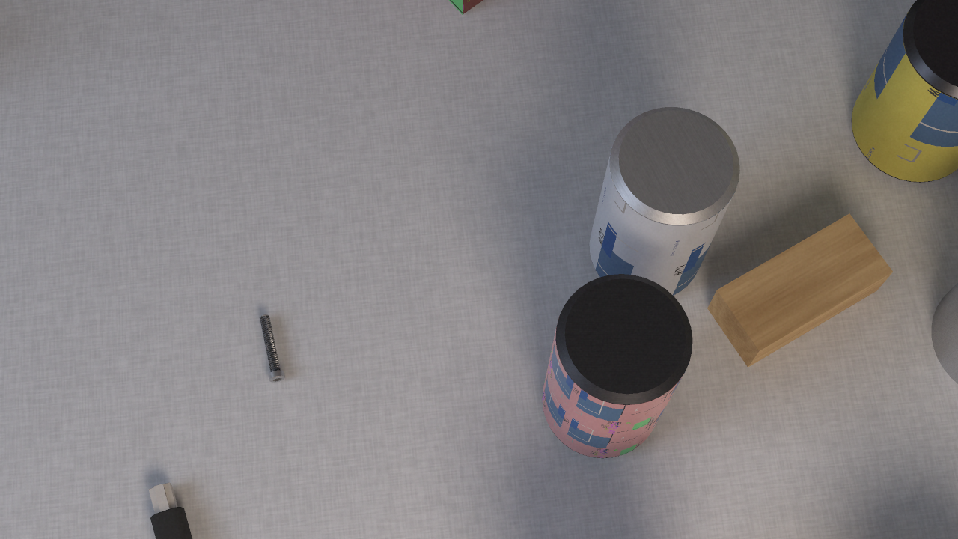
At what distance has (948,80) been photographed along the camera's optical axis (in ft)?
2.313

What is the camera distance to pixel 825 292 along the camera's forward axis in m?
0.746

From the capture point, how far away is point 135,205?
793mm

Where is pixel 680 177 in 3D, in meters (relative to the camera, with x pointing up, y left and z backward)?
(0.046, -0.101, -0.670)

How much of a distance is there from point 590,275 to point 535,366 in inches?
2.55

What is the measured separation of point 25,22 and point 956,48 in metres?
0.554

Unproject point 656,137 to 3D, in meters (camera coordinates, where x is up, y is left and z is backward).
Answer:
(0.067, -0.090, -0.677)

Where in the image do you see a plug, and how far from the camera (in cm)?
(168, 514), 71.4 cm

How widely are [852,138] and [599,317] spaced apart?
0.263 metres

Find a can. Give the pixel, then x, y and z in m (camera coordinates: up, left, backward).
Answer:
[663, 197], at (0.036, -0.092, -0.666)

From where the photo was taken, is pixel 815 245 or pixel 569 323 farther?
pixel 815 245

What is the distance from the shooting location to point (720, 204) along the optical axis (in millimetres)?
667

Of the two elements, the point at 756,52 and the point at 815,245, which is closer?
the point at 815,245

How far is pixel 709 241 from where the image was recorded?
714mm

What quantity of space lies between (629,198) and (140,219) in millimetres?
302

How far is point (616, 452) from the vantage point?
2.385 feet

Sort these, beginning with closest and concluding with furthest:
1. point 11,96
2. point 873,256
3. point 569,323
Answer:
point 569,323 < point 873,256 < point 11,96

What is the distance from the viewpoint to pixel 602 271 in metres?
0.766

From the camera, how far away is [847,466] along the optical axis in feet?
2.436
